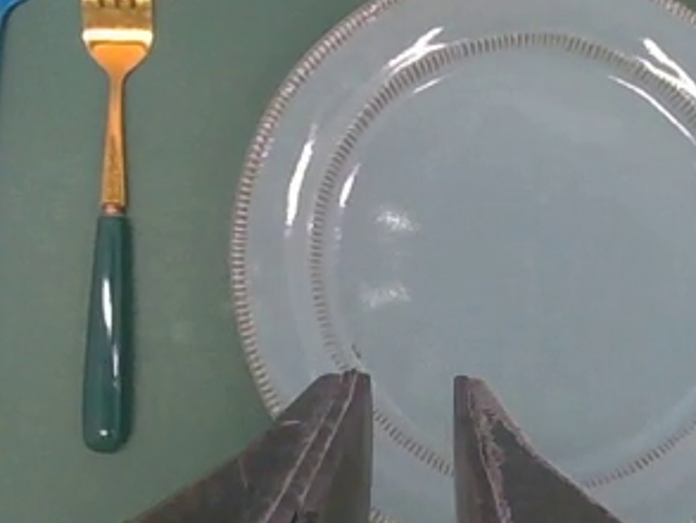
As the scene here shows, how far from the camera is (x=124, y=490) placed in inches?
13.08

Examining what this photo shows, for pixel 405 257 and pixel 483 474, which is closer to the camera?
pixel 483 474

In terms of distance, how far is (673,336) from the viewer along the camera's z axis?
34.1cm

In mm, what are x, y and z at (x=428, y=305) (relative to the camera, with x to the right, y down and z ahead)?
(30, 16, 338)

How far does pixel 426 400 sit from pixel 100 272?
0.12 metres

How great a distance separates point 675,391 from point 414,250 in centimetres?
11.1

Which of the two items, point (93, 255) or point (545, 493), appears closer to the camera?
point (545, 493)

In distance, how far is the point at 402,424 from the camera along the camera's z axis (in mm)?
331

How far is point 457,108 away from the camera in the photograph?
345mm

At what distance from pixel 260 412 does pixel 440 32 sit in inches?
6.00

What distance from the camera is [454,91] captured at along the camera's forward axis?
0.34 meters

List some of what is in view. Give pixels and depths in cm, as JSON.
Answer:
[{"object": "plate", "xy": [547, 222], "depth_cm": 34.4}]

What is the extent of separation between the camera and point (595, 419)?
13.22 inches

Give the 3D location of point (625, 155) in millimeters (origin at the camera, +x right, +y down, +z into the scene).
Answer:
(106, -40, 347)

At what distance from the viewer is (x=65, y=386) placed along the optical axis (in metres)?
0.34

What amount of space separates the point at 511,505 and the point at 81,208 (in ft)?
0.92

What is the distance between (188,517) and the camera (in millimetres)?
87
